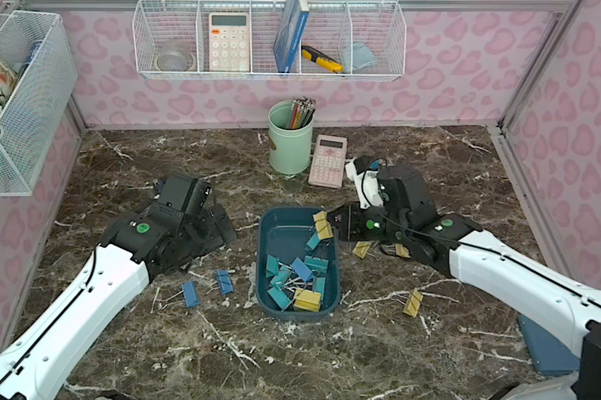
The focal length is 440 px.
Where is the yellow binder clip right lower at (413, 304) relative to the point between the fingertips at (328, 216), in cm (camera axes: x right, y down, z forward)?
17.6, 18.1, 4.6
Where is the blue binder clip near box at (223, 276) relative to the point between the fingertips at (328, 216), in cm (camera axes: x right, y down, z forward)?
-21.0, 13.8, 9.4
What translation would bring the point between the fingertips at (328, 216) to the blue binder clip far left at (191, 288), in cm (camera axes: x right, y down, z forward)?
-27.5, 15.7, 7.4
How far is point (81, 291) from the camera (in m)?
0.480
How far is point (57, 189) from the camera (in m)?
1.158
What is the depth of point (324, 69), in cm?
98.6
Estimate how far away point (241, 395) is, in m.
0.802
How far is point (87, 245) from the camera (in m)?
1.007
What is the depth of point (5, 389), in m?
0.405
